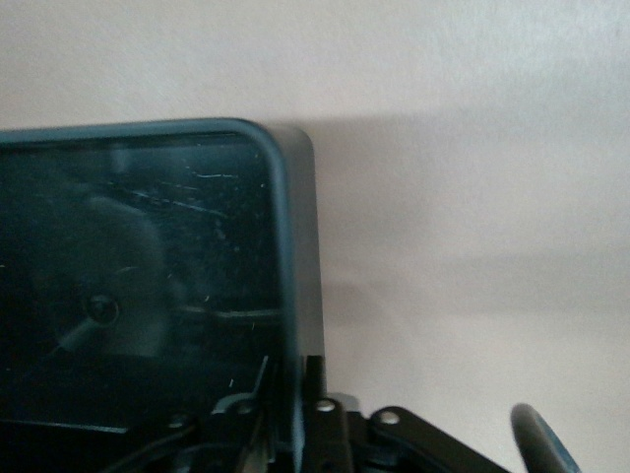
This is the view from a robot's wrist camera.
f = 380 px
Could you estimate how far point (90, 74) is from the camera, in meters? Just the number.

0.204

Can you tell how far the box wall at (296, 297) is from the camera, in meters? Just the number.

0.130

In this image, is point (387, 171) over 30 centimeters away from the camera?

no

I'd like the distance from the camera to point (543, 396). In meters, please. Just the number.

0.235

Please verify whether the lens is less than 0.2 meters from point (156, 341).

no

